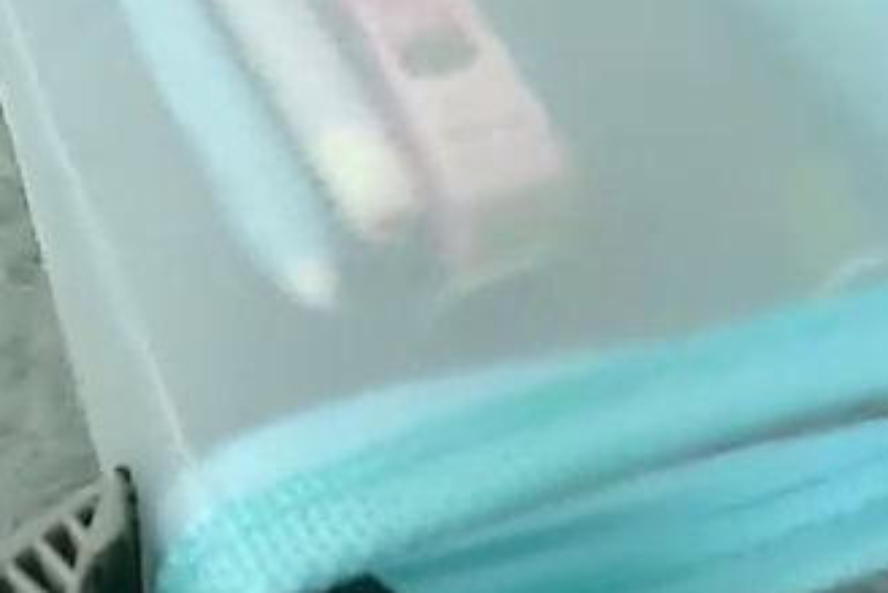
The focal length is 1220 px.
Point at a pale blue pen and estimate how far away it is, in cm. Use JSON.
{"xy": [272, 204], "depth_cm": 18.2}
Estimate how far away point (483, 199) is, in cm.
18.2
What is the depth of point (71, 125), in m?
0.19
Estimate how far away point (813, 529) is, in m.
0.14
